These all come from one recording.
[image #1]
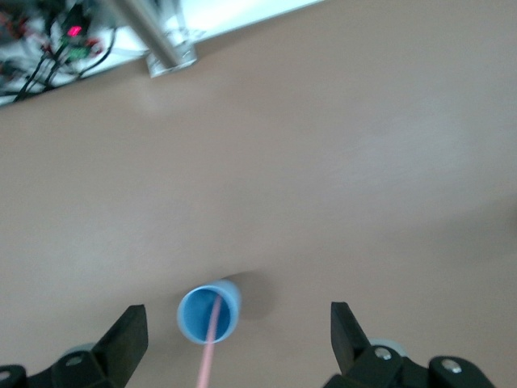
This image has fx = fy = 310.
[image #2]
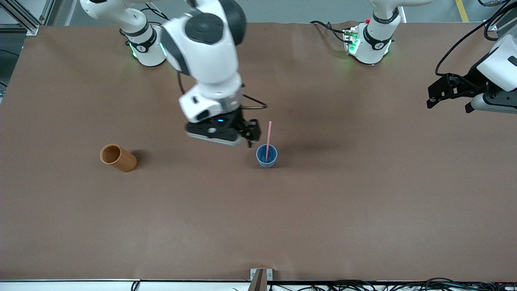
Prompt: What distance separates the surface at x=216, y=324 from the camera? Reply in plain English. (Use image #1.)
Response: I'd estimate 0.483 m.

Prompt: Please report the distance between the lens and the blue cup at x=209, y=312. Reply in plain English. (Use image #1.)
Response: Around 0.510 m.

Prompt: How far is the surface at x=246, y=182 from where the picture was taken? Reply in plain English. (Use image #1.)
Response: Looks like 0.542 m.

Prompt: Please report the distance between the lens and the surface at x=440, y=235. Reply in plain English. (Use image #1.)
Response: I'd estimate 0.506 m.

